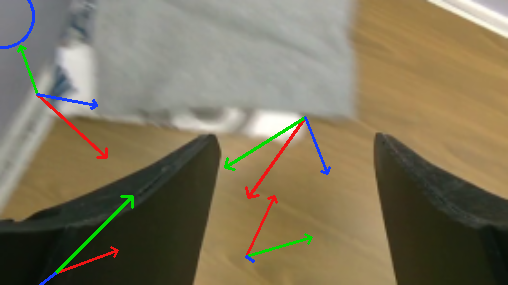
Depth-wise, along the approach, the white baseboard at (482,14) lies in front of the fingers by 25.4 centimetres.
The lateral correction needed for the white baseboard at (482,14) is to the right.
